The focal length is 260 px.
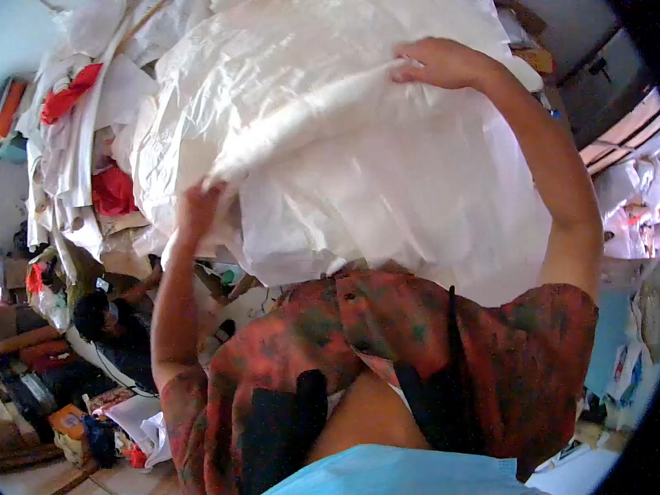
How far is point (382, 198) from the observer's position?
0.385 meters

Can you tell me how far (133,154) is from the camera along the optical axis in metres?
0.423

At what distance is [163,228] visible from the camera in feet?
1.657

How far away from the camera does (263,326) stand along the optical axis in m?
0.301

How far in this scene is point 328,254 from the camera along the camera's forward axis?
40.8 centimetres

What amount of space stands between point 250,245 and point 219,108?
0.240 meters

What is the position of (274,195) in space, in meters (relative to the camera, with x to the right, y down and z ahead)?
(-0.089, -0.085, 0.399)

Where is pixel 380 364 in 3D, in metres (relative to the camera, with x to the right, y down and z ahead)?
(0.047, 0.102, 0.204)

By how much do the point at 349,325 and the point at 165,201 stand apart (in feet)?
1.465

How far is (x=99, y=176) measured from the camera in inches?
20.10

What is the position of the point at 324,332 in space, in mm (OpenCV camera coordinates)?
(-4, 91, 263)

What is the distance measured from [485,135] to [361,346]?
0.415 metres

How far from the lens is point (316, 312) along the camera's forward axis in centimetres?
29.6

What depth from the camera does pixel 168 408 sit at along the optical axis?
24.2cm

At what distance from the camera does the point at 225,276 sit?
1.122 m
